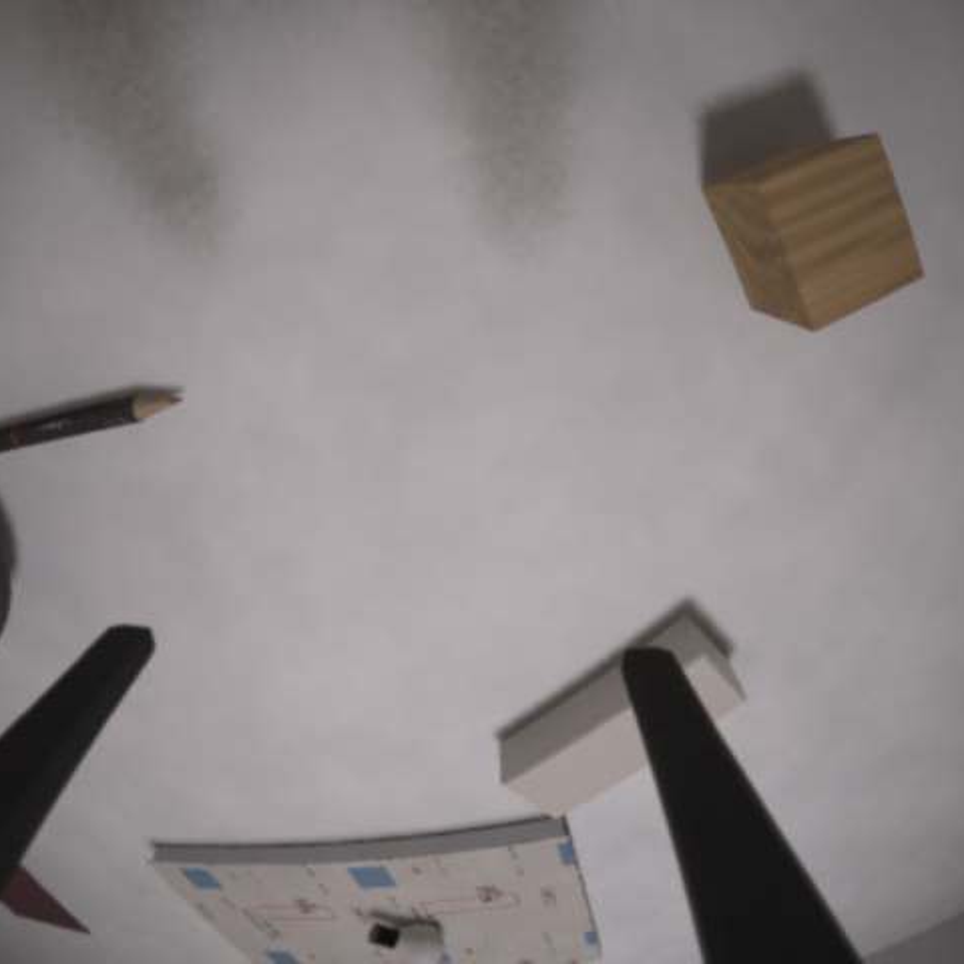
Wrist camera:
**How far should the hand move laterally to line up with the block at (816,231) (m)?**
0.09 meters right

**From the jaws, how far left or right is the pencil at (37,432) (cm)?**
13 centimeters left

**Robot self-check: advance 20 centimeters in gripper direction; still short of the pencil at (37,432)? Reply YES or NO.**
NO

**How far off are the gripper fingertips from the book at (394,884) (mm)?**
234 millimeters

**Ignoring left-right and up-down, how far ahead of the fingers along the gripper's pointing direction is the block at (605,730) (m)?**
0.08 meters

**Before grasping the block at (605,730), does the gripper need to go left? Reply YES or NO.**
NO

